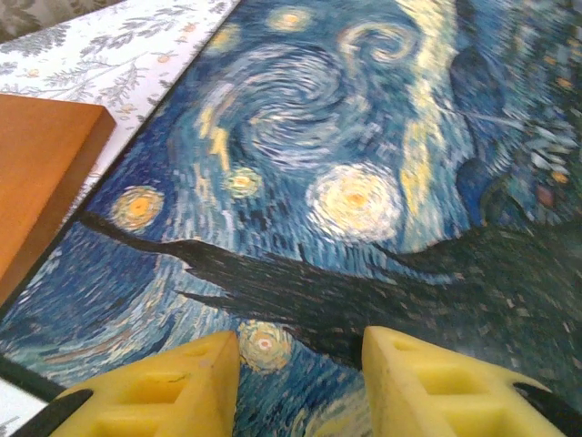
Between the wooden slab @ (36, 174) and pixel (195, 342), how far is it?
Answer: Best guess: 0.197 meters.
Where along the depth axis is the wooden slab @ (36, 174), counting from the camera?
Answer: About 0.216 meters.
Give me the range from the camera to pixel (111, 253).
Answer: 0.126 meters or so.
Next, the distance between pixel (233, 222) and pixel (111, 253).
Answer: ~0.045 meters
